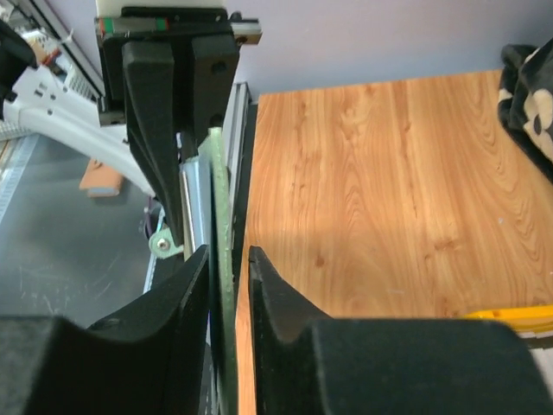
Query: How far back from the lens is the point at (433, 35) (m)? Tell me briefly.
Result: 0.639m, roughly.
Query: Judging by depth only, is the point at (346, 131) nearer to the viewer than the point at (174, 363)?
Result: no
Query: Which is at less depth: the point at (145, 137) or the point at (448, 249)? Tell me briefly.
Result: That's the point at (145, 137).
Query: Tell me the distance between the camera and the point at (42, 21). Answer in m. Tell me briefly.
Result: 0.595m from the camera.
